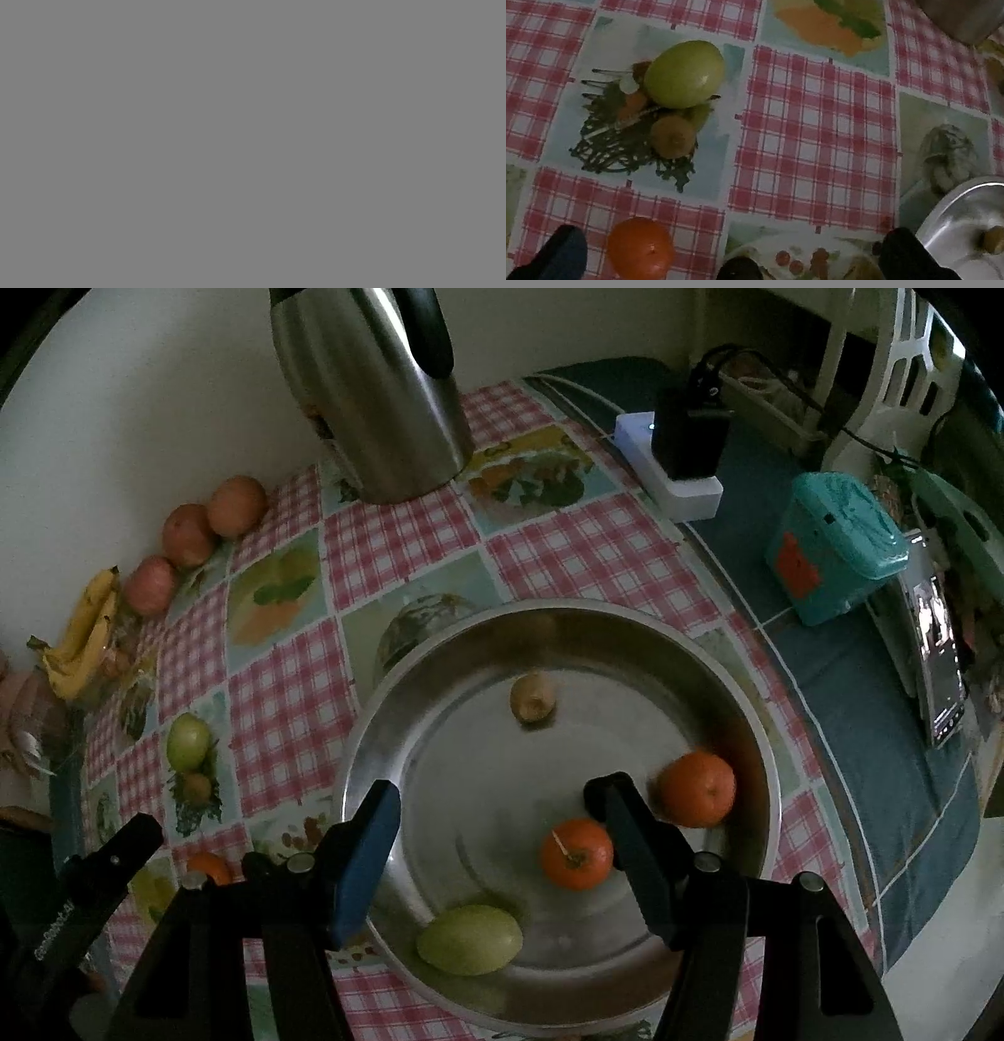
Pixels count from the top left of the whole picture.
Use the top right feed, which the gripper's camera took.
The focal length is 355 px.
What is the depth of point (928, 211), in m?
0.24
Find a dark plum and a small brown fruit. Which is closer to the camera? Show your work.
Dark plum: pixel (740, 279), depth ≈ 18.2 cm
Small brown fruit: pixel (671, 134), depth ≈ 20.2 cm
Comparison: 18.2 < 20.2
Closer to the camera: dark plum
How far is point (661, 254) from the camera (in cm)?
17.4
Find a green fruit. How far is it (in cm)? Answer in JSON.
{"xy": [685, 74], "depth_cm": 20.6}
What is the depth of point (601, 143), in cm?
21.5
